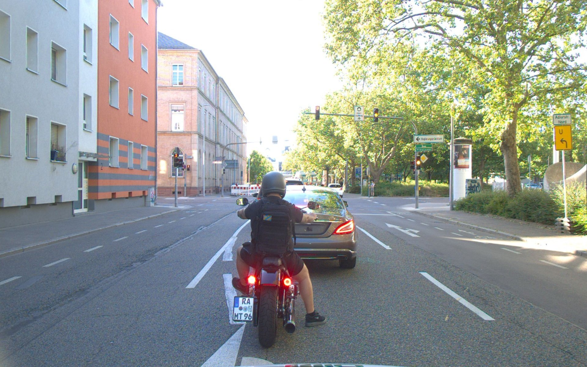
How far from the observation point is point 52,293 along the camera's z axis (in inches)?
277

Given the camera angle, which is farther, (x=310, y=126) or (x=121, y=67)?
(x=310, y=126)

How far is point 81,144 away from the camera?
66.1ft

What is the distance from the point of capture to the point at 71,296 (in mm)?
6922

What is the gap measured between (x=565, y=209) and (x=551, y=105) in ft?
26.0

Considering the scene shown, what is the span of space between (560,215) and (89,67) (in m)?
18.9

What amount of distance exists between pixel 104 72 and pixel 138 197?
8023 millimetres

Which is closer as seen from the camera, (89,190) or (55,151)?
(55,151)

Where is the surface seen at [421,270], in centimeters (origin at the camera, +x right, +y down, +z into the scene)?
(218, 152, 876)

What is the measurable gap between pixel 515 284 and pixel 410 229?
8.99 m

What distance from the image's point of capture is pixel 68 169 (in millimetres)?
18848

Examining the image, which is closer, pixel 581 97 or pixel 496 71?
pixel 496 71

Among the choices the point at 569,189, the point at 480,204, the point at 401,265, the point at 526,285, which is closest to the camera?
the point at 526,285

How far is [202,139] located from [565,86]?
3708cm

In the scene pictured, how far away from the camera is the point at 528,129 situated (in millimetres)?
26894

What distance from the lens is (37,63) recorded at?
1655cm

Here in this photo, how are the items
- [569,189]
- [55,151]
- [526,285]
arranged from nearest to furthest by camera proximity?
[526,285]
[569,189]
[55,151]

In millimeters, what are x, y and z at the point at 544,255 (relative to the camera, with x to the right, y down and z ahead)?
(5539, 1605, 11111)

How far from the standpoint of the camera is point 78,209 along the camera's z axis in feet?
68.0

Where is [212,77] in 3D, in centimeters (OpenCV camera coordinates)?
(-998, -1134, 5713)

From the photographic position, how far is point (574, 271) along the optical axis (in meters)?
9.10

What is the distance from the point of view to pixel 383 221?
20.0 m

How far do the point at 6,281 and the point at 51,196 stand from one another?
10.4 m
